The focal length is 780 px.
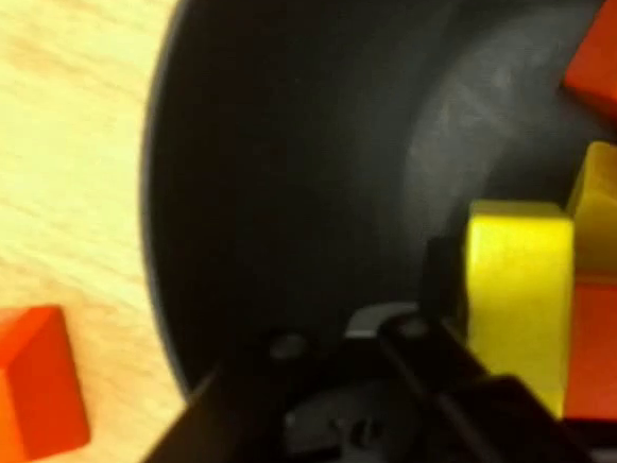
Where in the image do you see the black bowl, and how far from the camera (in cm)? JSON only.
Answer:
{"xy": [286, 98], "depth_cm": 16.7}

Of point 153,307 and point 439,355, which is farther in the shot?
point 153,307

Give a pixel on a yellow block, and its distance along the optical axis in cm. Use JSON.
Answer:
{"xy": [520, 301], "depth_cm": 13.5}

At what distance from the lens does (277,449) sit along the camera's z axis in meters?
0.10

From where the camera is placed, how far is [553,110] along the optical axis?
0.18 meters

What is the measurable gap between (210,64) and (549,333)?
79mm

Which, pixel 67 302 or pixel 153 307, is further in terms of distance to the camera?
pixel 67 302

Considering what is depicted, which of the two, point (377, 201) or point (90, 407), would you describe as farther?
point (90, 407)

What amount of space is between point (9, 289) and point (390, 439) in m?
0.14

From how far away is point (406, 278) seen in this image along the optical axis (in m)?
0.19

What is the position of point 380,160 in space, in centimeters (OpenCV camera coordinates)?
(1.7, -1.7, 18.6)

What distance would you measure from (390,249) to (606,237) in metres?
0.05

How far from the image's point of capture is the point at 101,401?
0.23 meters

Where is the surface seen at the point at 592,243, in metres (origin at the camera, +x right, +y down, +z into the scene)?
(0.060, 0.003, 0.158)

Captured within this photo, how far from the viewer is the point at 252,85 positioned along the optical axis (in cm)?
15.9

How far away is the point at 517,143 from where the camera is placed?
0.602 feet

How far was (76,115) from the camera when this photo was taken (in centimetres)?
21.3

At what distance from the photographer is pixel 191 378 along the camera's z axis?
143 millimetres

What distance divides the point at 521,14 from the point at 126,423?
0.15m
